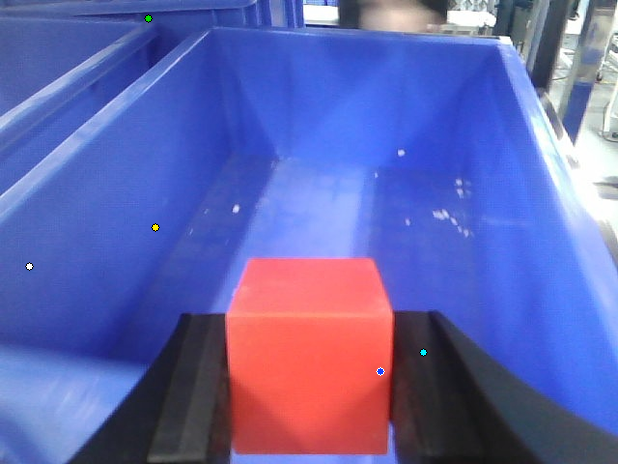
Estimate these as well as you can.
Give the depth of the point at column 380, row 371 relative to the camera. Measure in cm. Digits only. 10.0
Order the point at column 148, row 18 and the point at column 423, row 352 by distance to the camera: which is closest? point at column 423, row 352
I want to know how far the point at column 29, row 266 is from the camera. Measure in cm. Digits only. 30.9
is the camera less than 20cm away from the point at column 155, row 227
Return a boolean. False
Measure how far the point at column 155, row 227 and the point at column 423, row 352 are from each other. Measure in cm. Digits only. 41.0
